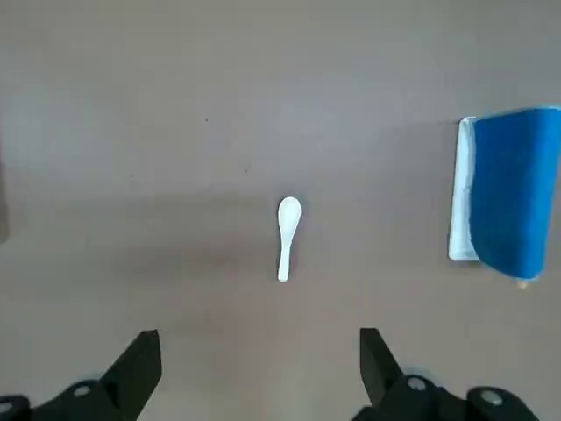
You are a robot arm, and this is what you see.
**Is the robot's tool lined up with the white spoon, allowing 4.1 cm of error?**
Yes

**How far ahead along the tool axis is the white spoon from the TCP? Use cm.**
39.0 cm

